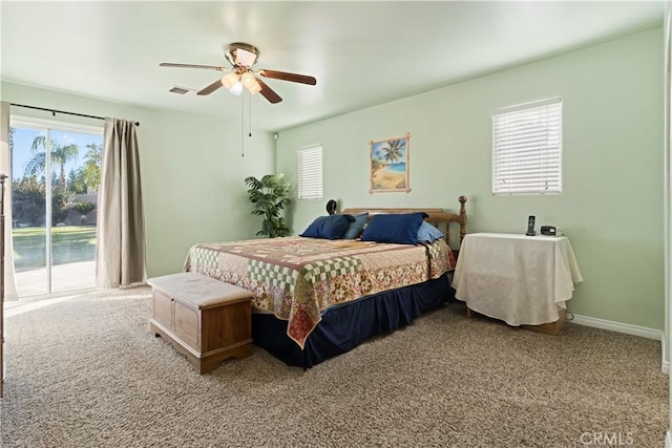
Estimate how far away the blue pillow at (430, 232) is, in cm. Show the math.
Edge pixels: (417, 235), (443, 235)
Real size: about 30.4 cm
Apparent size = 443 - 417 = 26 px
Focal length: about 330 px
Distance from the camera = focal length * real size / apparent size = 330 * 30.4 / 26 = 385.8 cm
